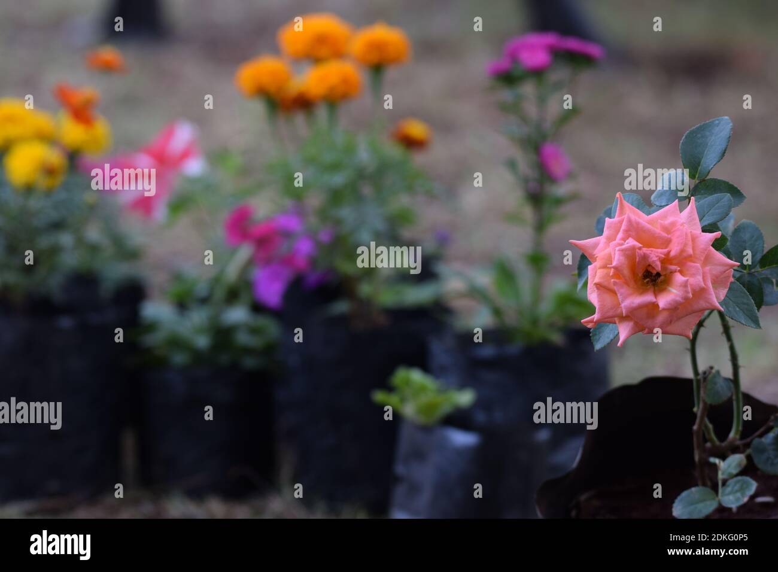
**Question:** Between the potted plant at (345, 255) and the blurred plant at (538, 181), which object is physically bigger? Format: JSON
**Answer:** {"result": "potted plant"}

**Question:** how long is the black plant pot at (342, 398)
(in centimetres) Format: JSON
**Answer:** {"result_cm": 19}

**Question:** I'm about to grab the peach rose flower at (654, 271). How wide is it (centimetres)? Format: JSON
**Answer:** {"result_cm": 7}

